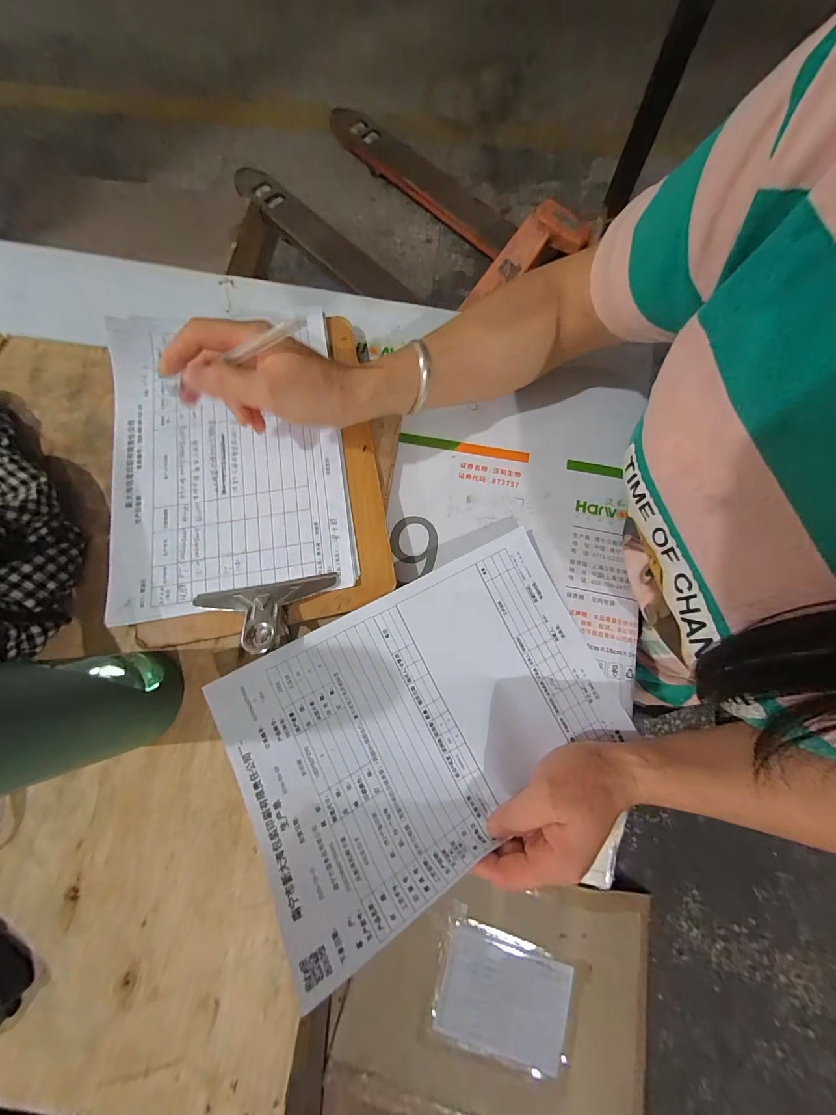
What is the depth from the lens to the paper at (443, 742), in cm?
27.2
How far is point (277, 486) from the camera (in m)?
0.32
